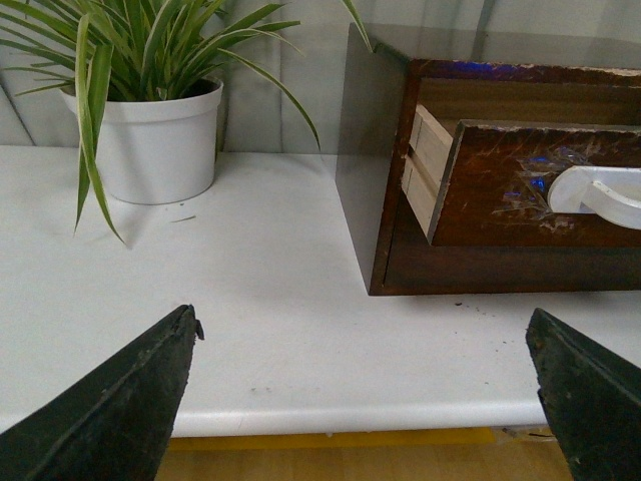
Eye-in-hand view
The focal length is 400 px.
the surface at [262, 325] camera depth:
34.2 centimetres
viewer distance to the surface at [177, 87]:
46.9 centimetres
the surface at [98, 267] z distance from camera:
39.3 centimetres
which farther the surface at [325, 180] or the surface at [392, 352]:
the surface at [325, 180]
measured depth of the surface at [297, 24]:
53.5 centimetres
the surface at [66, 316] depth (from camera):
33.7 centimetres
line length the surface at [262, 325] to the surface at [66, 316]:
16.7 centimetres
